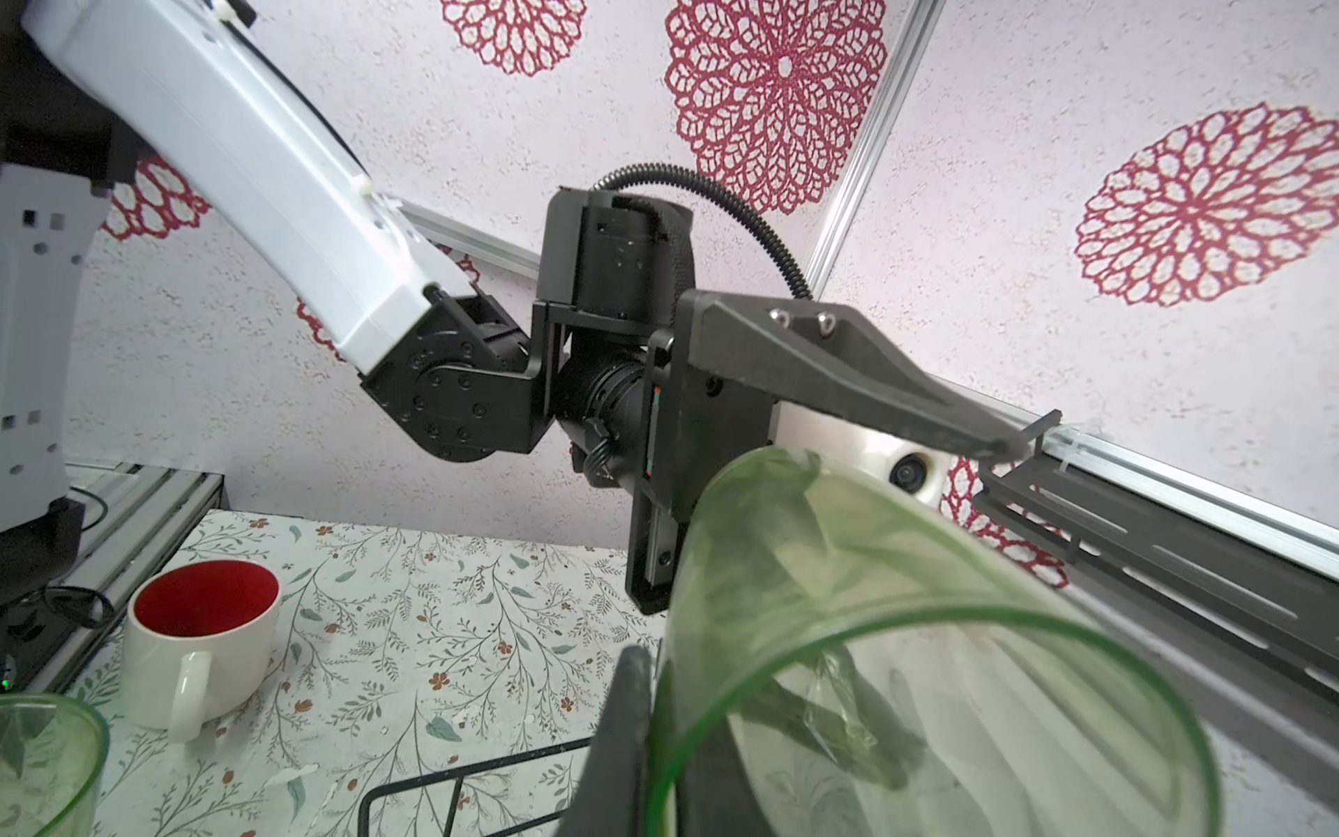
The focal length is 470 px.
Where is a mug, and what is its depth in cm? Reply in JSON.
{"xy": [202, 614], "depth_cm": 37.6}
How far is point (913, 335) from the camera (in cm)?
65.5
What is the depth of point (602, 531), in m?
0.841
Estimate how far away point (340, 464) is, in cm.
63.2
